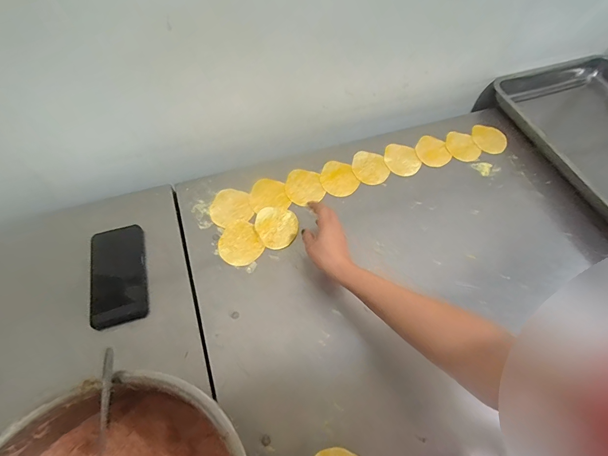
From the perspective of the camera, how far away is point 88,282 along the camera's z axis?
1.897 feet

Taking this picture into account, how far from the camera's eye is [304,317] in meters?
0.544

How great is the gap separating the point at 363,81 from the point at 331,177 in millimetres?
207

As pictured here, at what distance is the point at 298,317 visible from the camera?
0.544 m

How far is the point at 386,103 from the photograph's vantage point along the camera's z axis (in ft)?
2.372

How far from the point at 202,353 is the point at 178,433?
11.7 centimetres

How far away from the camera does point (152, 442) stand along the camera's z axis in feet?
1.294

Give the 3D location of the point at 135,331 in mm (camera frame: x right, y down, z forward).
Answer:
(-247, 153, 543)

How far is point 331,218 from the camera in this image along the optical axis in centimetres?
53.2

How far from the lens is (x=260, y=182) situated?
0.672 metres

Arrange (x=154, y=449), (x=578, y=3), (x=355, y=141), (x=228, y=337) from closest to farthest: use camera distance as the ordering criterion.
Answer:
(x=154, y=449) < (x=228, y=337) < (x=355, y=141) < (x=578, y=3)

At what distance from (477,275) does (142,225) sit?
0.593 metres

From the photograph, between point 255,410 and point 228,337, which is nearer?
point 255,410

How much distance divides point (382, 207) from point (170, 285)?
1.282 feet

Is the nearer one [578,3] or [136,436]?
[136,436]

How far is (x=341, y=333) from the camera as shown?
20.76 inches

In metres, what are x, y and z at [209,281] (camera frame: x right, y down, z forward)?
(-0.148, 0.086, 0.575)

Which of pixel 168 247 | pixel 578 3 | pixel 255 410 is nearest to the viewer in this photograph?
pixel 255 410

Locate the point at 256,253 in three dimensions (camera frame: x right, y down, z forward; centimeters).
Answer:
(-7.9, 4.3, 59.7)

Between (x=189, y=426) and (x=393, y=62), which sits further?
(x=393, y=62)

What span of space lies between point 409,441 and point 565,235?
1.525ft

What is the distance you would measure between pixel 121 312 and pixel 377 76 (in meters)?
0.620

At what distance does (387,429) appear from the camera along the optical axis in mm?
453
